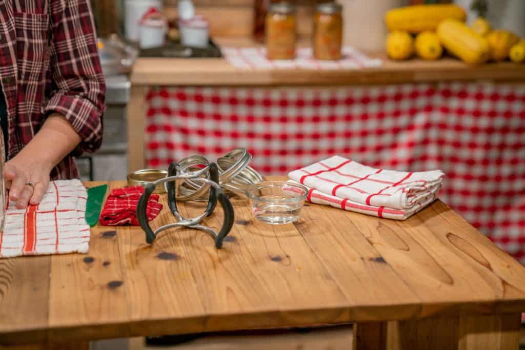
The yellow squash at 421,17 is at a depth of ten feet.
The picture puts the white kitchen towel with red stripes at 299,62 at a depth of ten feet.
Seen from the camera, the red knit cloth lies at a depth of six feet.
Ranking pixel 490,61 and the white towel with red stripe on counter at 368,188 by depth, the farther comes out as pixel 490,61.
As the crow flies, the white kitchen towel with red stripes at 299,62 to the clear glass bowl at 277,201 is four feet.
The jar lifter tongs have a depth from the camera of six feet.
